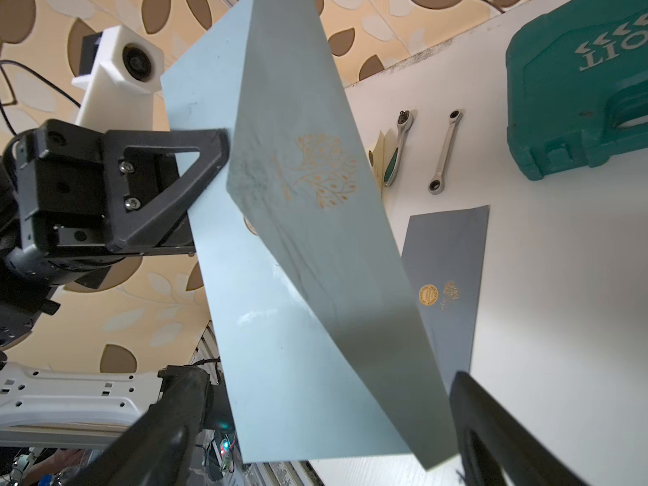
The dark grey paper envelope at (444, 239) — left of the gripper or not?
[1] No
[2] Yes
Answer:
[1]
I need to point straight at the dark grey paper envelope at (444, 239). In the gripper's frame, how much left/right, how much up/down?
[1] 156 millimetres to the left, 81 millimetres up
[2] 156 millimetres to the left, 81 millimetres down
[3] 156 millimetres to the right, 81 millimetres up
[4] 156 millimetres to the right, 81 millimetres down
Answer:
[4]
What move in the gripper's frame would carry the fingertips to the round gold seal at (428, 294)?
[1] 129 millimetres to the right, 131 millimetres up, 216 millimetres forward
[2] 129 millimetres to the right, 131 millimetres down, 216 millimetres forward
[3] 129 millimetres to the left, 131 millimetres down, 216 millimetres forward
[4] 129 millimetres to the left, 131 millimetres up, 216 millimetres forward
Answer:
[2]
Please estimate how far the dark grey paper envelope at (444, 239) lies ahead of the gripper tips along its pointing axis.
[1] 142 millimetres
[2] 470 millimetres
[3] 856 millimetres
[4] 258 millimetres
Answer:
[4]
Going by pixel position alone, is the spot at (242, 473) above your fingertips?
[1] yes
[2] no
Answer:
[2]
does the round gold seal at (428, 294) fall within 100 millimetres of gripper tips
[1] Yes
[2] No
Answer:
[2]
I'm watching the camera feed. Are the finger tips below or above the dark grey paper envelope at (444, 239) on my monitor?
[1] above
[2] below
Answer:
[2]
